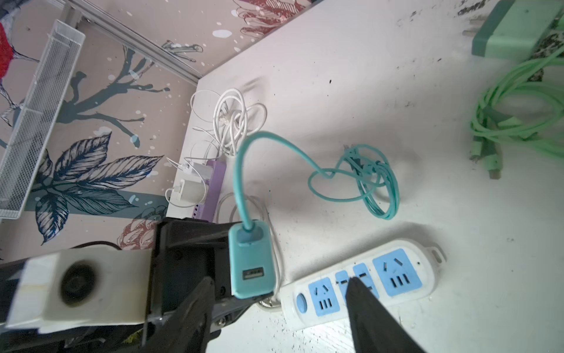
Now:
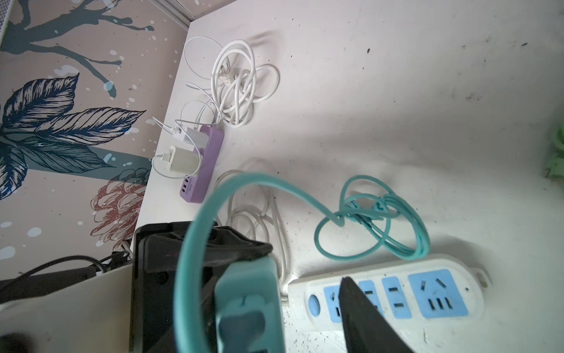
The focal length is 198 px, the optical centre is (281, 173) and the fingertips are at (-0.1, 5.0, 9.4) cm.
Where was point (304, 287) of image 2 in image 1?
[293, 287]
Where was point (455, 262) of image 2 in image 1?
[408, 241]
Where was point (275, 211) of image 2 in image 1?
[269, 224]
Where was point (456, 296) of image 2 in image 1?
[411, 271]
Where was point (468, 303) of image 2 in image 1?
[421, 275]
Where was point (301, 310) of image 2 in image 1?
[292, 309]
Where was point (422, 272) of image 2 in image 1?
[382, 255]
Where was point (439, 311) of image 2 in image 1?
[400, 288]
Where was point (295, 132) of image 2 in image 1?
[281, 155]
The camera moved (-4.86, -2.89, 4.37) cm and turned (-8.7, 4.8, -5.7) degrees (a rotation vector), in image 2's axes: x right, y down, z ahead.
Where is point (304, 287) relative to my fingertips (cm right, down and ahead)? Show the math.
Same point in image 1: (293, 287)
Lens distortion: small
Without the rotation = (293, 287) rotated by (8.7, -4.8, 5.7) degrees = (267, 250)
Shift in x = 267 − 304 = -37 px
Pixels from centre = 267 − 281 = -14 px
Depth = (focal length × move right − pixels from centre × move ahead) / shift = (198 × (-4.86) − (-14) × 4.37) / (-37) = (-962.28 − (-61.18)) / (-37) = -901.1 / (-37) = 24.4 cm
Right of the camera ≈ 2.9 cm
Down from the camera ≈ 13.2 cm
Offset = (right, down, depth) − fingertips = (2.9, 13.2, 24.4) − (-0.1, 5.0, 9.4) = (3.0, 8.2, 15.0) cm
Between the fingers? no
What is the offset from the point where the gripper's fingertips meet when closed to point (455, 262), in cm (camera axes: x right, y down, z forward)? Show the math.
Same point in image 1: (408, 241)
Lens distortion: small
Without the rotation = (408, 241) rotated by (8.7, -4.8, 5.7) degrees = (376, 217)
Shift in x = 376 − 455 = -79 px
Pixels from centre = 376 − 281 = 95 px
Depth = (focal length × move right − pixels from centre × move ahead) / shift = (198 × (-4.86) − 95 × 4.37) / (-79) = (-962.28 − 415.15) / (-79) = -1377.43 / (-79) = 17.4 cm
Right of the camera ≈ 15.4 cm
Down from the camera ≈ 7.4 cm
Offset = (right, down, depth) − fingertips = (15.4, 7.4, 17.4) − (-0.1, 5.0, 9.4) = (15.5, 2.4, 8.0) cm
Between the fingers? no
